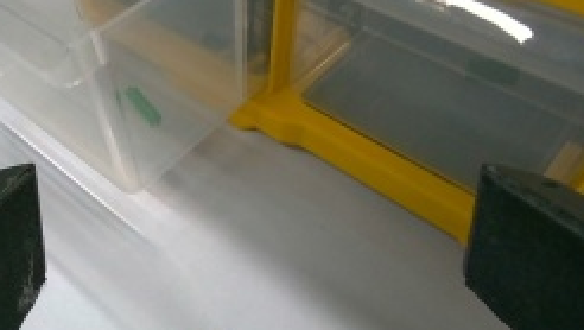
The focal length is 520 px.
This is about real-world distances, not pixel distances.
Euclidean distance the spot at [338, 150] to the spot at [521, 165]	69 mm.
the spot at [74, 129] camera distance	185 mm.
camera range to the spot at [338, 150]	228 mm.
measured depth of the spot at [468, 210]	208 mm.
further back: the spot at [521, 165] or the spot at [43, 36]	The spot at [521, 165].
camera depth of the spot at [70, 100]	169 mm.
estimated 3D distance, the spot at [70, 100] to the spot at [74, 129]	19 mm.
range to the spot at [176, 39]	166 mm.
